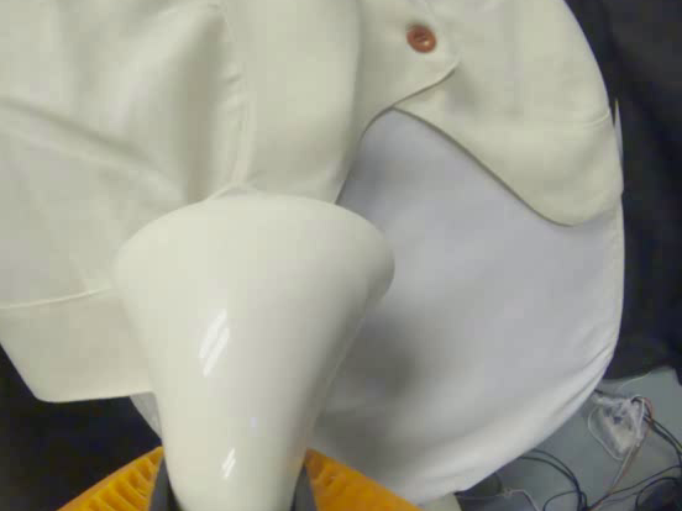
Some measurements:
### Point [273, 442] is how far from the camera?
Its depth is about 10.4 centimetres.

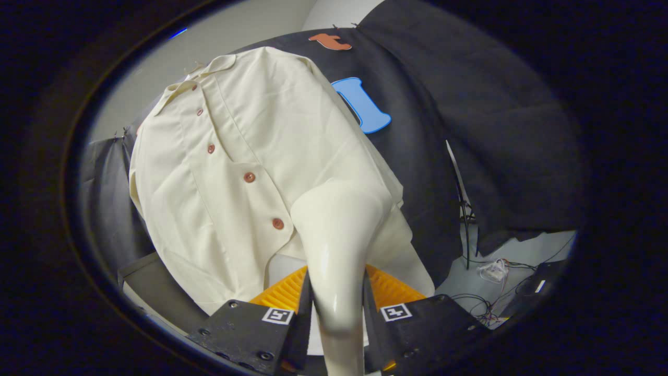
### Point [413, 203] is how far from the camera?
Its depth is about 62.8 centimetres.

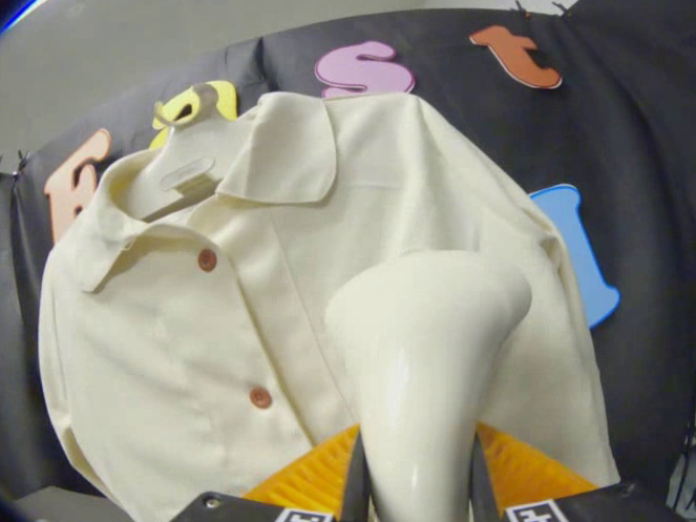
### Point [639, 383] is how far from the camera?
Its depth is about 44.1 centimetres.

